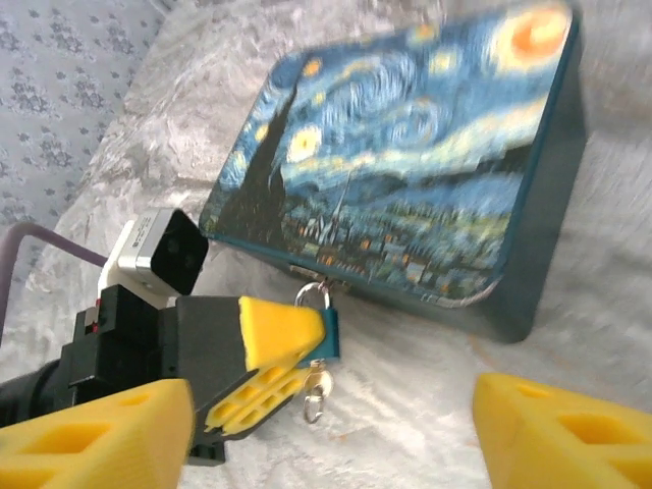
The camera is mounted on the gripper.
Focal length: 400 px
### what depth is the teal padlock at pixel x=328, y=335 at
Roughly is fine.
Roughly 19 centimeters from the viewpoint.

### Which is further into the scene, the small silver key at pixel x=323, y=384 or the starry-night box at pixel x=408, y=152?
The small silver key is more distant.

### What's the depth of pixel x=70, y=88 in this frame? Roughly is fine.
64 centimeters.

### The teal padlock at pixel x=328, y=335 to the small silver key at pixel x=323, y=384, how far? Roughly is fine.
Straight line: 6 centimeters.

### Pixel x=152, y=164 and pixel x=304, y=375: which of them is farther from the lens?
Looks like pixel x=152, y=164.

